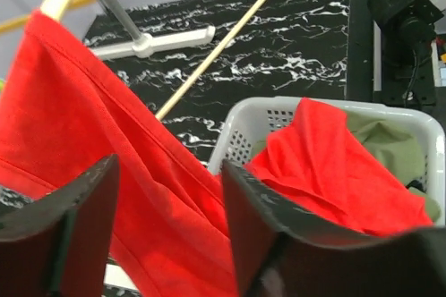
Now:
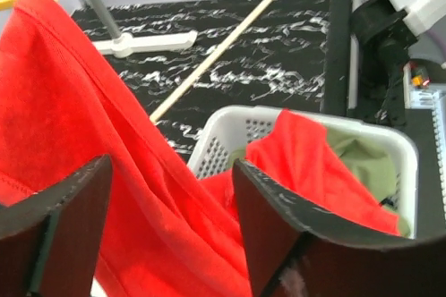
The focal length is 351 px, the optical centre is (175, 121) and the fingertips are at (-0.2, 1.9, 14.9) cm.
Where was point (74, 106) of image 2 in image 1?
[83, 110]
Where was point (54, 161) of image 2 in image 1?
[70, 159]
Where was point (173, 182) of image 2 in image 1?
[182, 171]
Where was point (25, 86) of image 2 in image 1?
[39, 96]
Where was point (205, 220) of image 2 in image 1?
[215, 205]
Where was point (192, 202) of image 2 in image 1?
[201, 189]
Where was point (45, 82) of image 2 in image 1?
[55, 91]
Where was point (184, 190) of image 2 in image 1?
[194, 179]
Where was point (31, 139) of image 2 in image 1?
[48, 141]
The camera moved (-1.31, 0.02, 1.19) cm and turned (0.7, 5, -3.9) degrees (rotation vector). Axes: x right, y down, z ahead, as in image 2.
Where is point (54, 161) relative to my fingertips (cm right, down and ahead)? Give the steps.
In image 1: (70, 159)
Lens distortion: small
Corrected for the turn = (70, 159) rotated by (-0.7, -5, 3.9) degrees = (33, 156)
Parallax in x = 33 - 54 = -21 px
Pixels from centre = 33 - 175 = -142 px
Depth = (focal length * move right - pixels from centre * move ahead) / parallax = (351 * (-1.31) - (-142) * 1.19) / (-21) = (-459.81 - (-168.98)) / (-21) = -290.83 / (-21) = 13.8 cm
Right of the camera = (x - centre x) * depth / focal length = (54 - 175) * 13.8 / 351 = -4.8 cm
Down from the camera = (y - centre y) * depth / focal length = (161 - 121) * 13.8 / 351 = 1.6 cm
Offset = (right, down, depth) - fingertips = (-4.8, 1.6, 13.8) - (-0.2, 1.9, 14.9) = (-4.6, -0.3, -1.1) cm
Between the fingers? maybe
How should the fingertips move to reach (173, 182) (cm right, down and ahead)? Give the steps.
In image 1: (182, 171)
Lens distortion: small
Corrected for the turn = (182, 171) rotated by (-0.7, -5, 3.9) degrees = (148, 175)
Parallax in x = 148 - 173 = -25 px
Pixels from centre = 148 - 175 = -27 px
Depth = (focal length * move right - pixels from centre * move ahead) / parallax = (351 * (-1.31) - (-27) * 1.19) / (-25) = (-459.81 - (-32.13)) / (-25) = -427.68 / (-25) = 17.1 cm
Right of the camera = (x - centre x) * depth / focal length = (173 - 175) * 17.1 / 351 = -0.1 cm
Down from the camera = (y - centre y) * depth / focal length = (182 - 121) * 17.1 / 351 = 3.0 cm
Offset = (right, down, depth) - fingertips = (-0.1, 3.0, 17.1) - (-0.2, 1.9, 14.9) = (0.1, 1.1, 2.2) cm
Between the fingers? no
